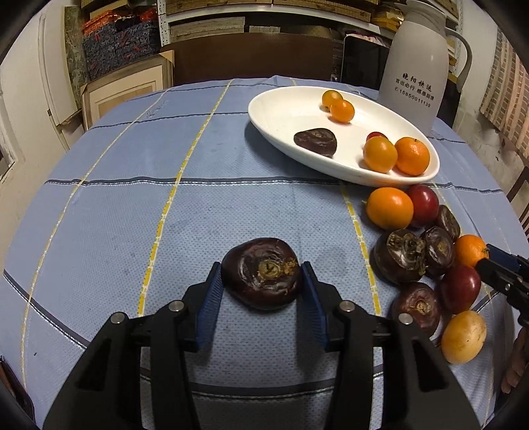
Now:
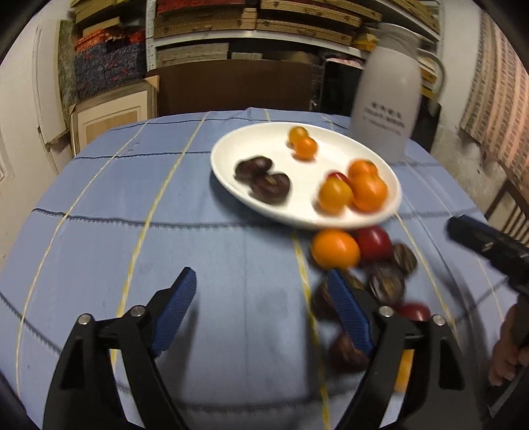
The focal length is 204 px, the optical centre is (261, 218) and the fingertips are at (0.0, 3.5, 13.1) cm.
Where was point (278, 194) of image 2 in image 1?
[326, 149]
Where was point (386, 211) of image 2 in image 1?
[430, 174]
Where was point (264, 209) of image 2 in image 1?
[315, 160]
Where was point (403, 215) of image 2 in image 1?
[439, 185]
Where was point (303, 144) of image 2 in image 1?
[339, 106]
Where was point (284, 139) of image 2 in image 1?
[317, 102]
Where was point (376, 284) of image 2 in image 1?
[430, 244]
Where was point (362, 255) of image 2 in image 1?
[414, 214]
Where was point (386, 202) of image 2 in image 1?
[429, 166]
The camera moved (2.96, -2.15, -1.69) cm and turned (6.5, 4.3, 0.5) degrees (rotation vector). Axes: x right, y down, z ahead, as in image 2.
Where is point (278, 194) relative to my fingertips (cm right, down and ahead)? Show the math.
Match in image 1: (326, 149)
Lens distortion: too large to triangulate
Depth by eye: about 20.8 cm
Right of the camera = (x - centre x) * depth / focal length = (278 - 261) * 20.8 / 204 = 1.7 cm
Down from the camera = (y - centre y) * depth / focal length = (194 - 218) * 20.8 / 204 = -2.4 cm
Offset = (right, down, depth) - fingertips = (1.7, -2.4, 20.8) - (0.0, 3.5, 13.1) = (1.7, -5.9, 7.7) cm
Between the fingers? no
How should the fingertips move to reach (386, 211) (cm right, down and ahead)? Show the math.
Match in image 1: (430, 174)
Lens distortion: too large to triangulate
Depth by eye: about 18.3 cm
Right of the camera: about 12.9 cm
Down from the camera: about -0.6 cm
Offset = (right, down, depth) - fingertips = (12.9, -0.6, 18.3) - (0.0, 3.5, 13.1) = (12.9, -4.1, 5.2) cm
Between the fingers? no
